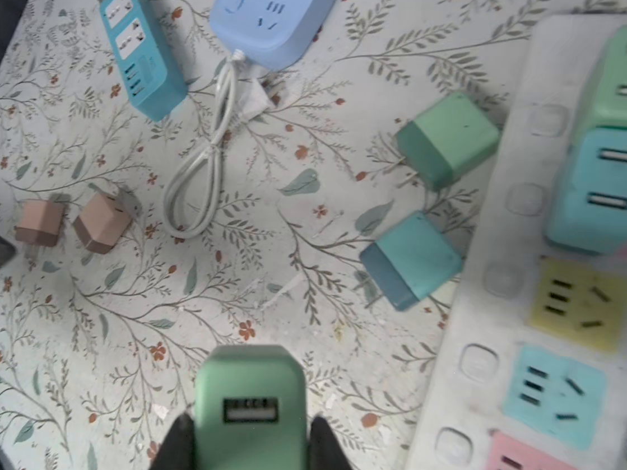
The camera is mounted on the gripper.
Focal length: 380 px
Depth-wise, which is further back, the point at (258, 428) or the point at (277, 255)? point at (277, 255)
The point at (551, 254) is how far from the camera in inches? 8.3
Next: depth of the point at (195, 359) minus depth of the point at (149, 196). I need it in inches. -2.0
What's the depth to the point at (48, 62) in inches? 17.9
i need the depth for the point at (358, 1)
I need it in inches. 12.2
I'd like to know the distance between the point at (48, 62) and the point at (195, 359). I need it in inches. 17.3
